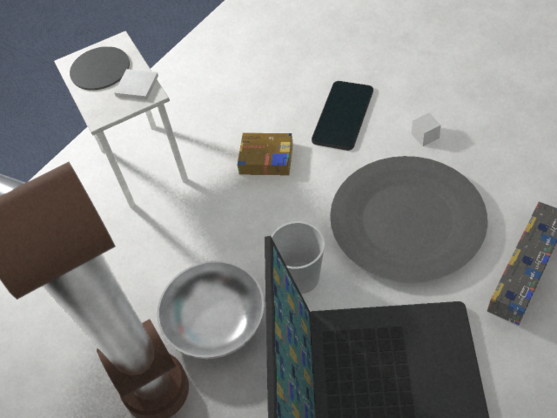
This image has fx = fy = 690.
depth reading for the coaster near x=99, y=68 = 41.7 in.
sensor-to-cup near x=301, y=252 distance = 41.1 in.
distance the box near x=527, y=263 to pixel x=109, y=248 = 27.0 in.
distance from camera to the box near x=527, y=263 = 38.8 in.
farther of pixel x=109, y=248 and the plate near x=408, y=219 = The plate near x=408, y=219.
